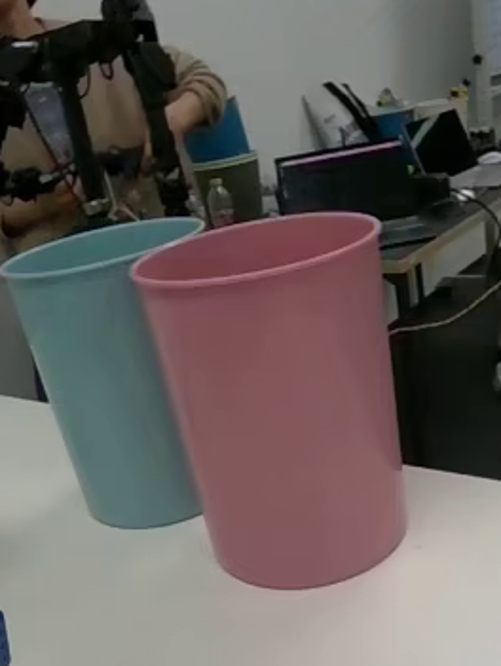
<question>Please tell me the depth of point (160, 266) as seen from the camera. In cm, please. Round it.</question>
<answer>About 53 cm</answer>
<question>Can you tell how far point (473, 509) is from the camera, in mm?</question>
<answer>About 531 mm</answer>
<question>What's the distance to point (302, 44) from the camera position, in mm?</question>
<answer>About 2564 mm</answer>
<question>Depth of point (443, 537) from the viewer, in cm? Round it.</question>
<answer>About 51 cm</answer>
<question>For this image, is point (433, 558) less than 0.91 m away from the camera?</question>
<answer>Yes</answer>
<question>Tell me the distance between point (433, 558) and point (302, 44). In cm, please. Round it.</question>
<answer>About 235 cm</answer>
